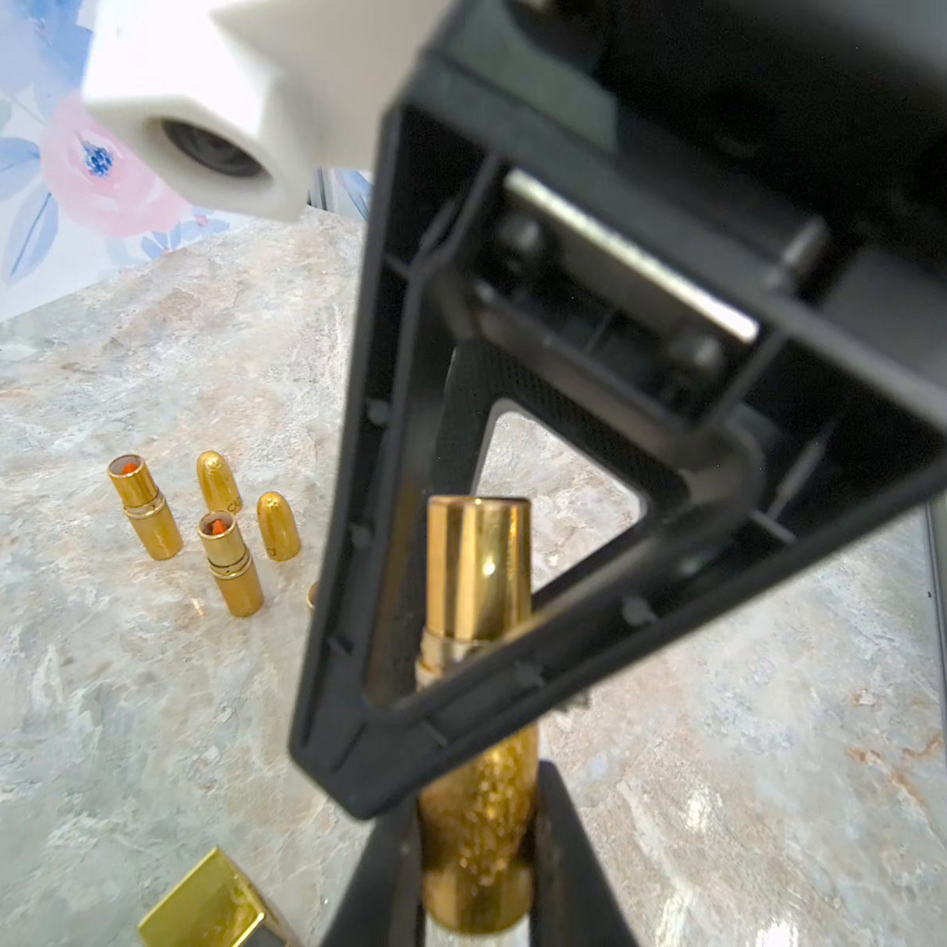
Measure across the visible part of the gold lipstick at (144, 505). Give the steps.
Real size ~ 5.9 cm
Edge pixels: (120, 456), (170, 556)
Size in the image = sqrt((170 - 120)**2 + (556 - 456)**2) = 112 px
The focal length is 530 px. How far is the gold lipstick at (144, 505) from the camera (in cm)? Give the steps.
Depth = focal length * real size / size in the image = 530 * 5.9 / 112 = 27.9 cm
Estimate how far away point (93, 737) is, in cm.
23.4
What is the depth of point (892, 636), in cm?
29.5
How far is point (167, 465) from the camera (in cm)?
35.1
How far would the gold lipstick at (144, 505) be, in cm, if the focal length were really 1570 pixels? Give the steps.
Depth = focal length * real size / size in the image = 1570 * 5.9 / 112 = 82.7 cm
